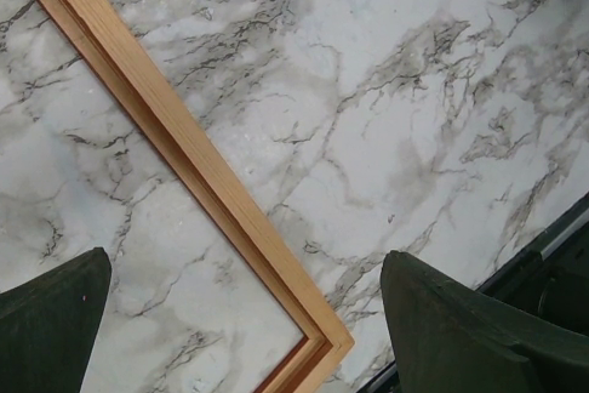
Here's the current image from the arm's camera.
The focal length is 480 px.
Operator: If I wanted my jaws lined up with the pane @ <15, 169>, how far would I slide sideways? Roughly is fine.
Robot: Left 11 centimetres.
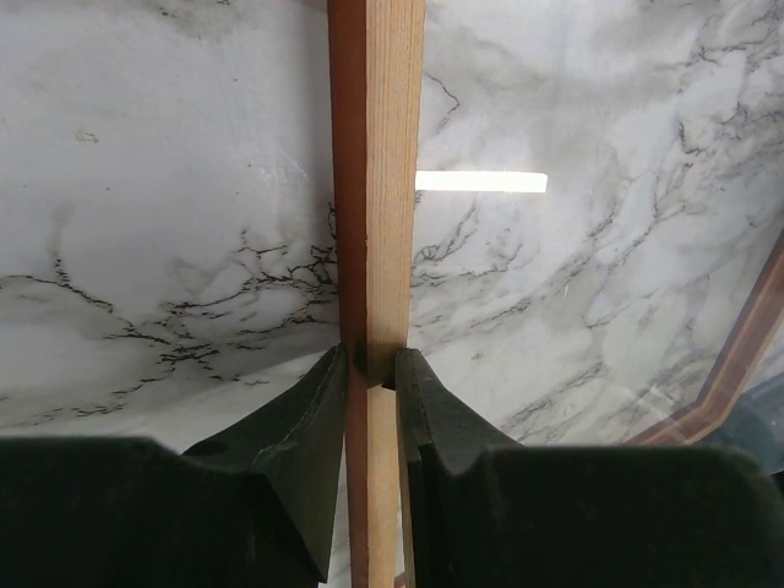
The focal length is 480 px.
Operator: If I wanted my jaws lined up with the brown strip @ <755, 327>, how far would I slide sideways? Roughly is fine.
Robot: Right 28 centimetres.
